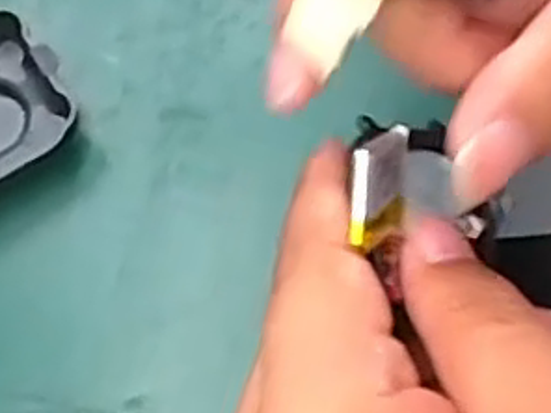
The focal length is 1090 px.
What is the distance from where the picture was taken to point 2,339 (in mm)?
344

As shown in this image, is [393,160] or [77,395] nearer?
[393,160]

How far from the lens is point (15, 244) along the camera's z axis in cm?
35.1

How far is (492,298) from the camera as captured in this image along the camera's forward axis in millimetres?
217

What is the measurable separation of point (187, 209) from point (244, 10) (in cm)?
7.3

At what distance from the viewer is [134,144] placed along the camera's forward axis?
0.36 meters

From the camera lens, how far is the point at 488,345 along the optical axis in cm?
20.7

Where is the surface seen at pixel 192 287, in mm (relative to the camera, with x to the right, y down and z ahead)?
(-27, 26, 351)

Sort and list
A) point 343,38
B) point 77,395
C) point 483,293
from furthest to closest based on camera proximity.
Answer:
1. point 77,395
2. point 483,293
3. point 343,38

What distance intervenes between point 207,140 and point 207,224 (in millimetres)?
28

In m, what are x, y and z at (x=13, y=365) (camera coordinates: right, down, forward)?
(-0.082, 0.050, 0.343)

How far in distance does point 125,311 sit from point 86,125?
0.06m

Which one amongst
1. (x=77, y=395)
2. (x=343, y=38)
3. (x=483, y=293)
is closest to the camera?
(x=343, y=38)

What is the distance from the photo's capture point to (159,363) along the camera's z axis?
344 millimetres

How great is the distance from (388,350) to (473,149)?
4.0 cm

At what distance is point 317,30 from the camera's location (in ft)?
0.62

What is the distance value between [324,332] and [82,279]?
0.531 ft

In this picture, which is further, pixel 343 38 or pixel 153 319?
pixel 153 319

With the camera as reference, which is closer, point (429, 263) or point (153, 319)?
point (429, 263)

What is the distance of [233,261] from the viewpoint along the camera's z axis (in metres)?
0.35

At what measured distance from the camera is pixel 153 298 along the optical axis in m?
0.35

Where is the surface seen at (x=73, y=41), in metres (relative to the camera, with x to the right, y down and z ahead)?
(-0.068, -0.055, 0.369)

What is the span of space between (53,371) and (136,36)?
115 millimetres
